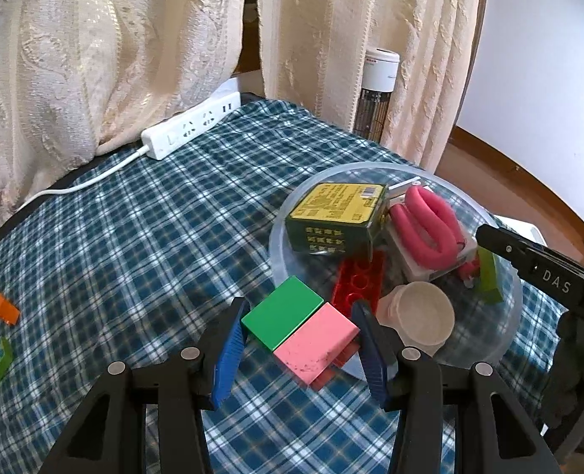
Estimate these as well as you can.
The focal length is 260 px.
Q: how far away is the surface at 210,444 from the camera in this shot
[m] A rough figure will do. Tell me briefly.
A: The surface at 210,444 appears at a camera distance of 0.12 m.
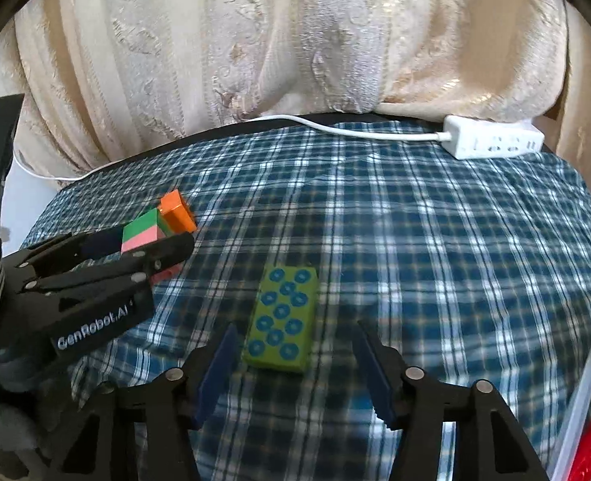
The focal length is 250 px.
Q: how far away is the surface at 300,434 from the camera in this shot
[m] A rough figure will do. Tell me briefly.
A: The surface at 300,434 appears at a camera distance of 0.09 m.
